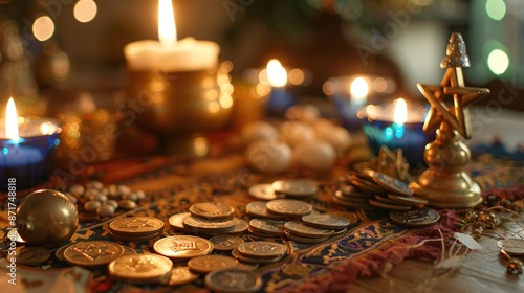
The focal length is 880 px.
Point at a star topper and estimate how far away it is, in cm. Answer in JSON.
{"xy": [453, 90], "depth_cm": 49.0}
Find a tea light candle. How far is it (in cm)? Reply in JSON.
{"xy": [397, 130], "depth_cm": 56.7}
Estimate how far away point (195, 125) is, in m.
0.615
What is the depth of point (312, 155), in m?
0.580
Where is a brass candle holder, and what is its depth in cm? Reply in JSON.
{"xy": [450, 133], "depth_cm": 49.8}
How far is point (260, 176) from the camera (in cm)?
58.0
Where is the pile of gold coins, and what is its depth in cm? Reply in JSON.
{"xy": [376, 192], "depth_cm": 49.4}
